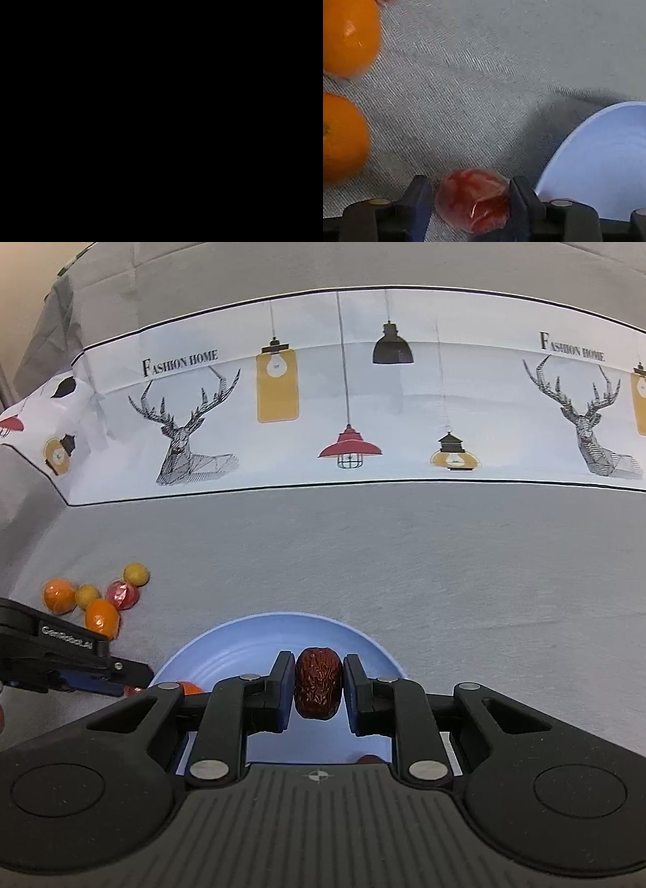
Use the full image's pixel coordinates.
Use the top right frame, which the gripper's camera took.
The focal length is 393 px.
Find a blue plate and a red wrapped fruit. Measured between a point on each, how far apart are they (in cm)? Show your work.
Blue plate: at (643, 155), depth ≈ 23.5 cm
Red wrapped fruit: at (474, 202), depth ≈ 14.5 cm
Difference across the image ≈ 11.0 cm
Depth difference = 23.5 - 14.5 = 9.0 cm
Distance = sqrt(difference across the image^2 + depth difference^2) = sqrt(11.0^2 + 9.0^2) = 14.2 cm
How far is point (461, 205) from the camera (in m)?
0.147
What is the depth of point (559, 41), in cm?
23.9
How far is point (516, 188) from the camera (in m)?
0.130
